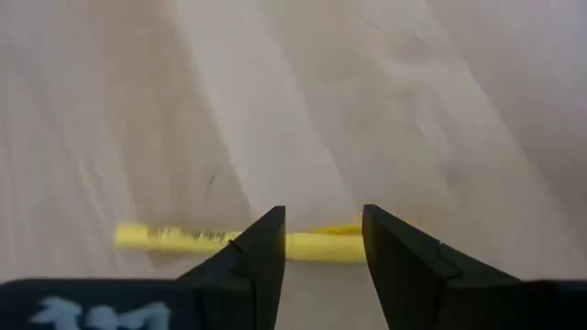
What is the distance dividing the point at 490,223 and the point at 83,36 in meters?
0.235

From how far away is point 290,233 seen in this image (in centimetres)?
13.6

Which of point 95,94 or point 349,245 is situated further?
point 95,94

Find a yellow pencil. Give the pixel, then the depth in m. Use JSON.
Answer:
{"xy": [174, 239], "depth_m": 0.127}

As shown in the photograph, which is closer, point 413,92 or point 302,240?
point 302,240

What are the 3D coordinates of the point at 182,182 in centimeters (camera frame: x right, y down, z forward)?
(-5.4, 0.8, 14.1)

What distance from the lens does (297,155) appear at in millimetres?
146

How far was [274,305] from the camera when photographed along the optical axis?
8.3 cm

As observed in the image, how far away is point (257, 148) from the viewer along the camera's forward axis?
0.147 metres

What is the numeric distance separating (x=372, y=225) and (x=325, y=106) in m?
0.081

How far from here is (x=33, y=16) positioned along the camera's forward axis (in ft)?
0.543

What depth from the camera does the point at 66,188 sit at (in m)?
0.138

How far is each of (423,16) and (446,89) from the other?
49 mm

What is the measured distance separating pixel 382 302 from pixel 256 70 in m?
0.127

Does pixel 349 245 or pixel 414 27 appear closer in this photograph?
pixel 349 245

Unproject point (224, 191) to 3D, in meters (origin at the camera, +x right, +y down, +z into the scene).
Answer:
(-0.034, 0.012, 0.140)

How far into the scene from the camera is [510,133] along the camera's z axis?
0.154m

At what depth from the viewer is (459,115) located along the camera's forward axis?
15.6 centimetres
